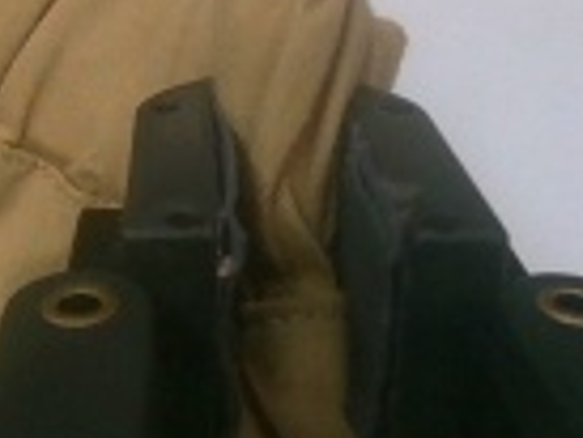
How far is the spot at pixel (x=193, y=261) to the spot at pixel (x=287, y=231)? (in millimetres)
25 mm

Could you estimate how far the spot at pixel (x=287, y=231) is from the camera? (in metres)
0.102 m

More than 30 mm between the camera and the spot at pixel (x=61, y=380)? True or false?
true

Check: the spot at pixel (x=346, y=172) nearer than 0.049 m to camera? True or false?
false

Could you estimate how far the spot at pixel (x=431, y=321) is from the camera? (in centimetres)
8.1 cm

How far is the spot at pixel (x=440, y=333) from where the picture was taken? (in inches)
3.2 in

